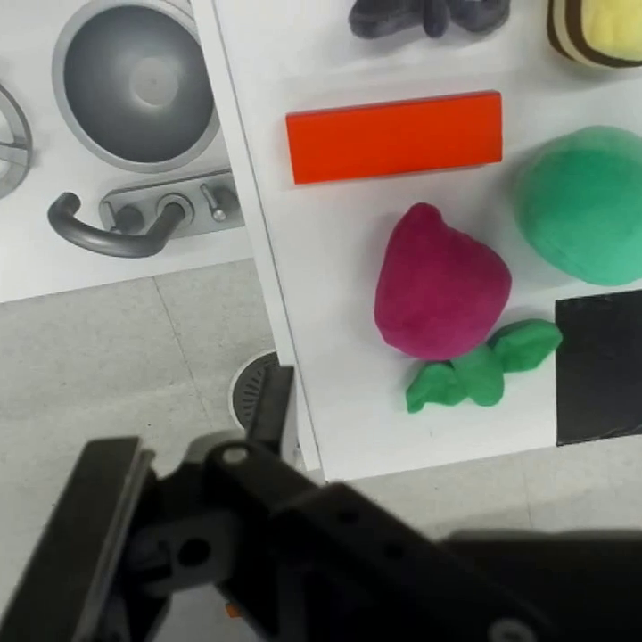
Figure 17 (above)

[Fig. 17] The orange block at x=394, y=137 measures 1.2 inches across.
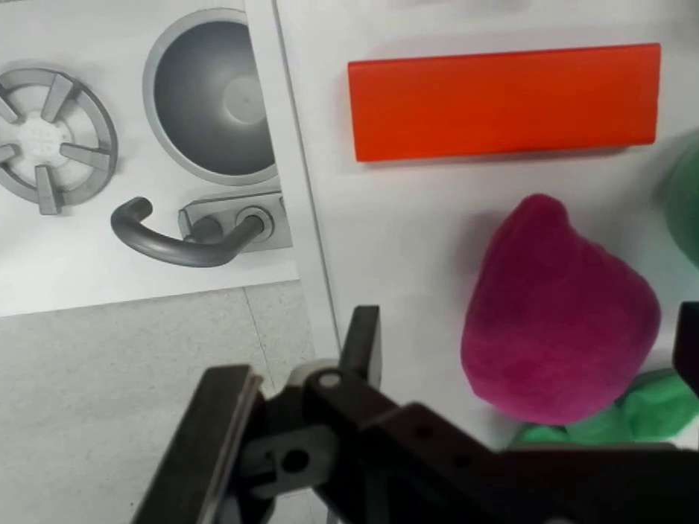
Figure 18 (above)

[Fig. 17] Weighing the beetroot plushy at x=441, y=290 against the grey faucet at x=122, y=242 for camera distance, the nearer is the beetroot plushy.
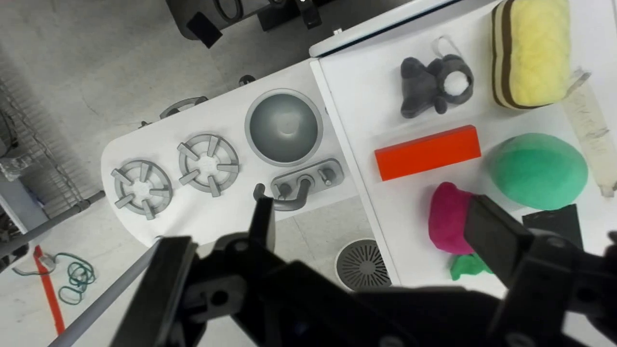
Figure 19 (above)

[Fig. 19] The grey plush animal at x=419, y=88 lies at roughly 11.6 inches from the camera.
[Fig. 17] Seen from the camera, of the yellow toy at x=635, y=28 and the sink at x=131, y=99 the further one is the sink.
